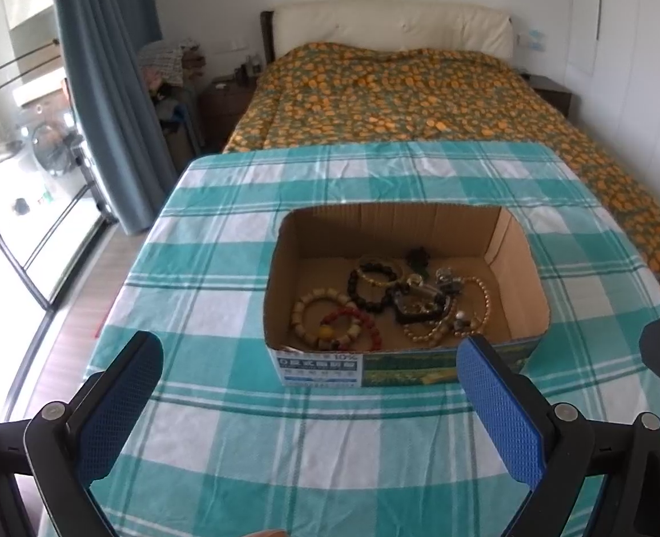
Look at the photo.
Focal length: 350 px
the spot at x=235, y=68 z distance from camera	2.194 m
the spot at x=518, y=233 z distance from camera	0.389 m
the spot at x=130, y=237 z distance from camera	1.770 m
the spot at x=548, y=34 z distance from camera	1.883 m
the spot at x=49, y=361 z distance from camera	1.197 m
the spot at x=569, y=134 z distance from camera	1.350 m
